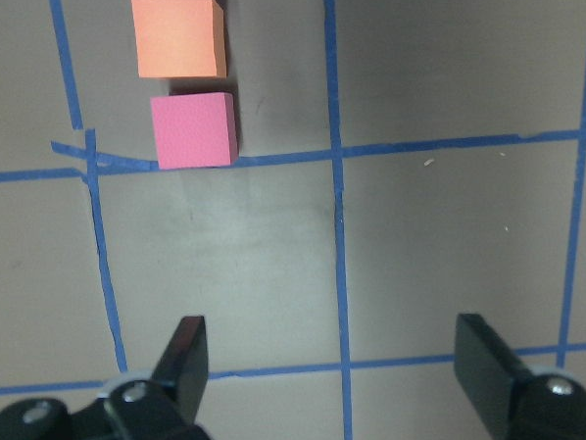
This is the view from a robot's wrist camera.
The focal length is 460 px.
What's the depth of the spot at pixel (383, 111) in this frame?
0.425 meters.
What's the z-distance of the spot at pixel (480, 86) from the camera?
0.419 meters.
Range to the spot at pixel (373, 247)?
0.462 meters.
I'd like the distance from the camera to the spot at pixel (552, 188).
0.445 meters.
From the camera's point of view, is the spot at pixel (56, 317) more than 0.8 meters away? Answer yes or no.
No.
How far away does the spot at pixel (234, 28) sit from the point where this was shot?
0.406 meters.
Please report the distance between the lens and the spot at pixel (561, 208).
0.450 meters.
